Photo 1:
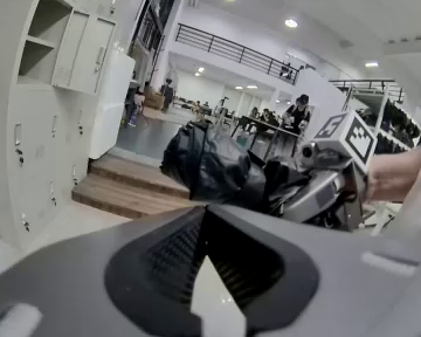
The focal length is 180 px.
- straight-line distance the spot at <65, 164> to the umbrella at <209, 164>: 102 cm
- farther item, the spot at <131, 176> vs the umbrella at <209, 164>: The spot at <131, 176>
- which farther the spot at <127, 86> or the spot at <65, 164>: The spot at <127, 86>
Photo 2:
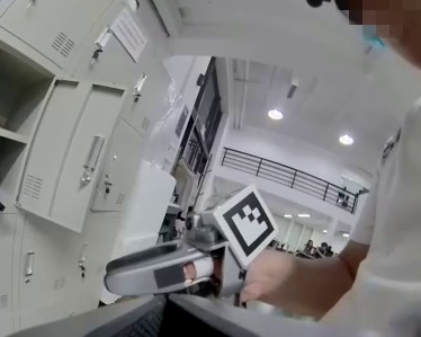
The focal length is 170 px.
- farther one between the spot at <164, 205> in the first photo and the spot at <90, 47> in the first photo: The spot at <164, 205> in the first photo
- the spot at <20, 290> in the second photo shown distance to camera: 24 cm
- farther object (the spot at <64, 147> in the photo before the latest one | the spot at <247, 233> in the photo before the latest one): The spot at <64, 147> in the photo before the latest one
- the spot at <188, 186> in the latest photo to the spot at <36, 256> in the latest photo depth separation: 276 cm
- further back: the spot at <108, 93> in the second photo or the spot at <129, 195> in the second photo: The spot at <129, 195> in the second photo
